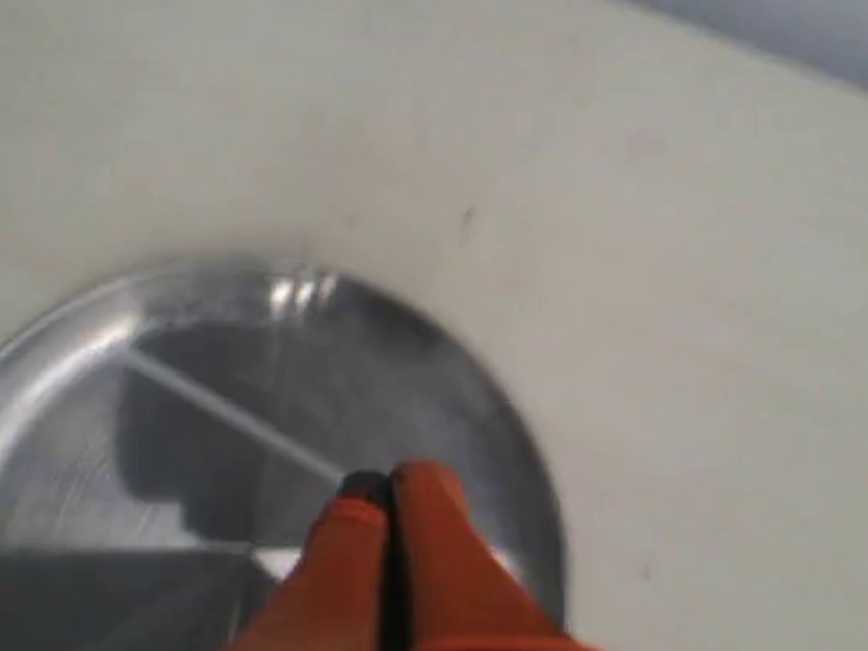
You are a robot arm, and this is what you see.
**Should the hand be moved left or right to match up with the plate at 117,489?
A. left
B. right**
A

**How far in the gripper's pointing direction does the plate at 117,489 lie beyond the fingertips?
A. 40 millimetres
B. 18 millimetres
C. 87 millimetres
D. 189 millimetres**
D

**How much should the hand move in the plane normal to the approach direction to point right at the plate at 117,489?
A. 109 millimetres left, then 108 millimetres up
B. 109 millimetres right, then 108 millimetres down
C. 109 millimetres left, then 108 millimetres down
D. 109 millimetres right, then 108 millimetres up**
C

